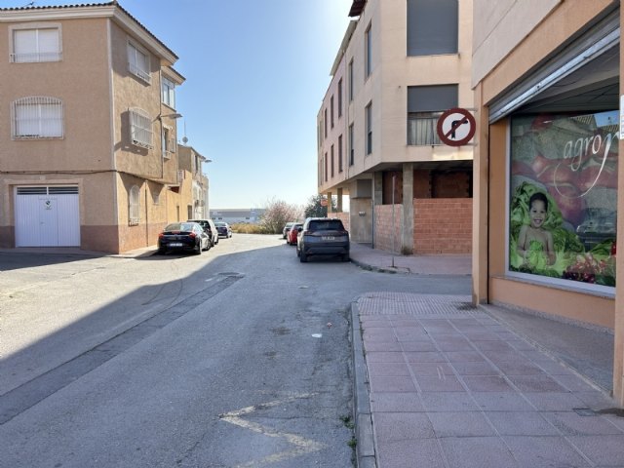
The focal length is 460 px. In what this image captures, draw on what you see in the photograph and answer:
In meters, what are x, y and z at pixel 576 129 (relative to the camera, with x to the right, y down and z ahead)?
(3.84, -1.52, 6.70)

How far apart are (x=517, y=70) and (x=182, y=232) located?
16.1 meters

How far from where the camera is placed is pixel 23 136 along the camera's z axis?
18.8 m

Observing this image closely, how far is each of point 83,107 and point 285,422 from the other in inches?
731

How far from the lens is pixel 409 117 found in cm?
1739

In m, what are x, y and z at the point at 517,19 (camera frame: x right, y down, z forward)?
(2.75, -2.88, 6.18)

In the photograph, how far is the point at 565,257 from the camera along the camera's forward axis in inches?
268

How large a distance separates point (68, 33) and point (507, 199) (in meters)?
18.6

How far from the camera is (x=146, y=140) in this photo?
21953 mm

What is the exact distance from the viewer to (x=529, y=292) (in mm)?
6945

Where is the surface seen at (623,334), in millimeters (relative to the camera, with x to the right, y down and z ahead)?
(2541, 823, 3766)

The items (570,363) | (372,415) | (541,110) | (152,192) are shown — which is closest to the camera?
(372,415)

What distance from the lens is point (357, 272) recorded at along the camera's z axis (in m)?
14.0

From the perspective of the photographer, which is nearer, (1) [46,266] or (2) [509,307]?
(2) [509,307]

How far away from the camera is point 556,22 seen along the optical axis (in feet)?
16.7

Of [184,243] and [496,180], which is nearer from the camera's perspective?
[496,180]

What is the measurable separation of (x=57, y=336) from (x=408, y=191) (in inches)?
535

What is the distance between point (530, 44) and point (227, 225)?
34820 mm

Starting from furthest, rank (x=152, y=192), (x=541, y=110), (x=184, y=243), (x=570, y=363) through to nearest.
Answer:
(x=152, y=192) → (x=184, y=243) → (x=541, y=110) → (x=570, y=363)

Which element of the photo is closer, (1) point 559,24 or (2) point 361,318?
(1) point 559,24

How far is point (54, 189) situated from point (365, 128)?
13.5m

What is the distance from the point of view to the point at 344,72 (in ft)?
85.4

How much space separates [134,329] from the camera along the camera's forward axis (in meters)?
7.15
